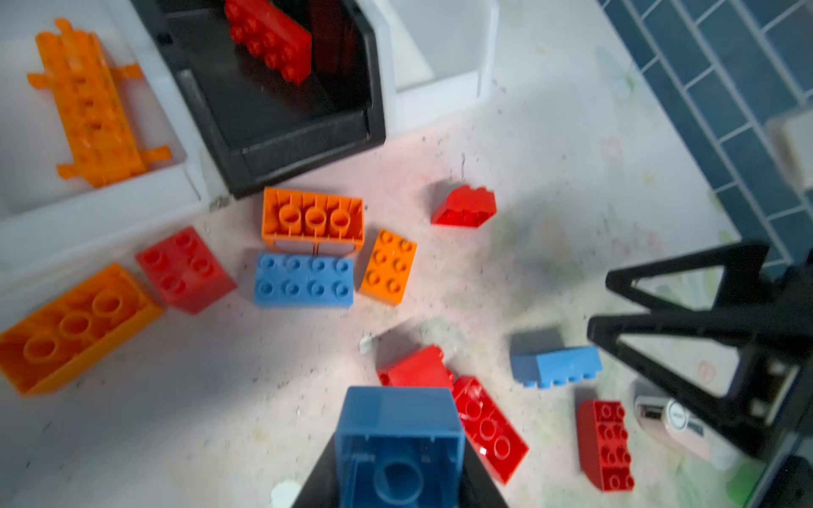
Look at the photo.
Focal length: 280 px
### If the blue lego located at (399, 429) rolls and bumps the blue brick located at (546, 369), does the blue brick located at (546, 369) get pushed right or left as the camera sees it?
Right

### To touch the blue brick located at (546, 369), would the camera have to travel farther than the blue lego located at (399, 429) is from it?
Yes

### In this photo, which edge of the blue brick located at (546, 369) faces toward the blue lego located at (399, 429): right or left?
Left

